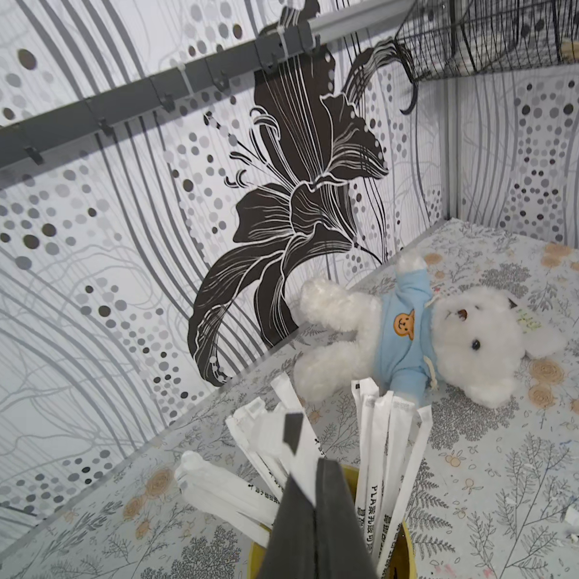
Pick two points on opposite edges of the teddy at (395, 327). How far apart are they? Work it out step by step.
Physical span ≈ 27.3 cm
Edges: (319, 324), (522, 334)
Span in pixels = √((522 − 319)² + (334 − 324)²) = 203 px
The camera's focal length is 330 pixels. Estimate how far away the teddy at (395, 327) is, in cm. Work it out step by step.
Depth = focal length × physical span ÷ span in pixels = 330 × 27.3 ÷ 203 = 44.4 cm
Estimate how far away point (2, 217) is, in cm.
36.3
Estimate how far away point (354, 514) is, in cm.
7.3
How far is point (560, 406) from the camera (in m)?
0.408
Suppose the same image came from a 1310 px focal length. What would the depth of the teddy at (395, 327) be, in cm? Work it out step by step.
Depth = focal length × physical span ÷ span in pixels = 1310 × 27.3 ÷ 203 = 176.2 cm
